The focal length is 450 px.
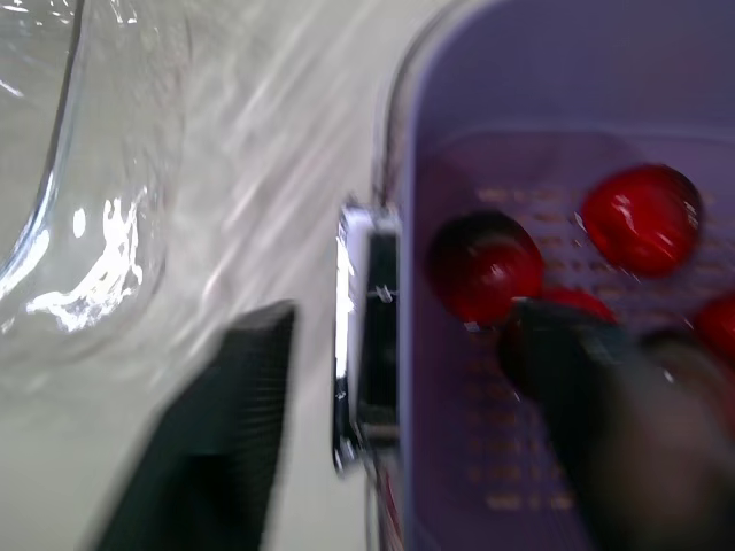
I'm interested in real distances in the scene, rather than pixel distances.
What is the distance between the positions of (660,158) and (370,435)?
0.423 ft

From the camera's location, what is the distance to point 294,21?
164 millimetres

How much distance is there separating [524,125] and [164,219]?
0.396 ft

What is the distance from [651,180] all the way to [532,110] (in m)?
0.038

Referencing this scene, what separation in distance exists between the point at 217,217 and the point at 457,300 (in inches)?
3.38

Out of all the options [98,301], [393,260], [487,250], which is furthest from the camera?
[98,301]

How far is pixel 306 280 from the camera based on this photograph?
15.1 cm

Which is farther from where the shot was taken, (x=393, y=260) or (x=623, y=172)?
(x=623, y=172)

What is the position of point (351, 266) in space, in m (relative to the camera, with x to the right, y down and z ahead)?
(-0.003, -0.002, 0.080)

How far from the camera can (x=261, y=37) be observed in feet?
0.533

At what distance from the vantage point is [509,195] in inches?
5.47

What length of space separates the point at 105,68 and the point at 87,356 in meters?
0.102

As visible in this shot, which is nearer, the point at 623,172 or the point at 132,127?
the point at 623,172

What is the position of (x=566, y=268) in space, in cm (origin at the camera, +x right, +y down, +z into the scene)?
(6.2, -0.3, 14.0)

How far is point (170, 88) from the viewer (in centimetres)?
15.8

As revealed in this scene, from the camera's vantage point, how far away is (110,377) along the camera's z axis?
14.5 cm

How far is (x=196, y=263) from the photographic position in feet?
0.495

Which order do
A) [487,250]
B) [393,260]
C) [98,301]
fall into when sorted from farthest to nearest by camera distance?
[98,301], [487,250], [393,260]

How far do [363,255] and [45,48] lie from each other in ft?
0.525

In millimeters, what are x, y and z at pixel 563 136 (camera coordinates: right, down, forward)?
(60, -43, 138)

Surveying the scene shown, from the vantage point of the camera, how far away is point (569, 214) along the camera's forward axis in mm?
141

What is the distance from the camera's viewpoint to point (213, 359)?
78 millimetres

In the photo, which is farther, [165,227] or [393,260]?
[165,227]
